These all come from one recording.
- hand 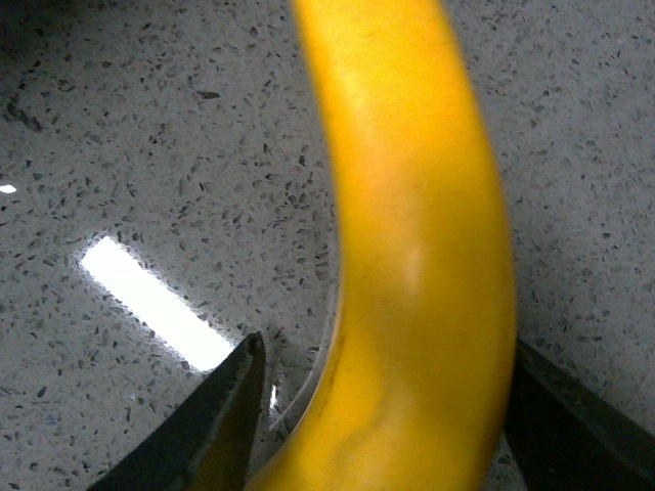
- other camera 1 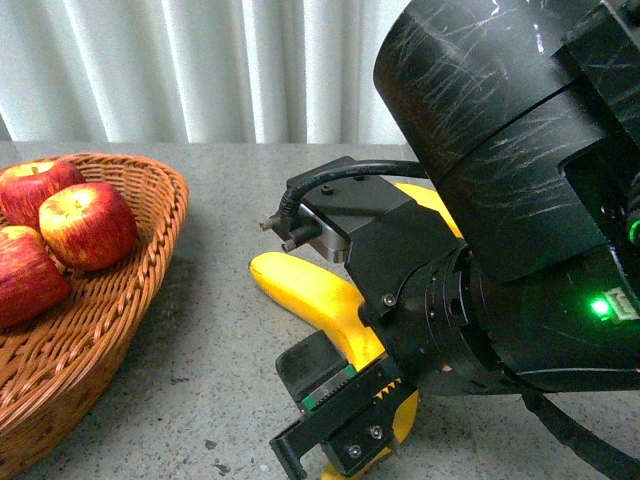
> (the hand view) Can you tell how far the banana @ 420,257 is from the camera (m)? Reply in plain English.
The banana @ 420,257 sits about 0.073 meters away.
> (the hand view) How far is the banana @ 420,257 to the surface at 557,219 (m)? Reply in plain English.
I'd say 0.074 meters.
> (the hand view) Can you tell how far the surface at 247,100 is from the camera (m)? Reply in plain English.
Roughly 0.123 meters from the viewpoint.
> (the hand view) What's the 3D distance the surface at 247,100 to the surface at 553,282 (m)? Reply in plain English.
Just about 0.107 meters.
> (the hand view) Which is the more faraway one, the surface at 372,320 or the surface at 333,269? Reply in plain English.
Farther: the surface at 333,269
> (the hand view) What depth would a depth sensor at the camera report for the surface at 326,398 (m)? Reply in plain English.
0.081 meters or so.
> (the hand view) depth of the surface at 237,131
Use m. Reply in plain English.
Somewhere near 0.121 meters.
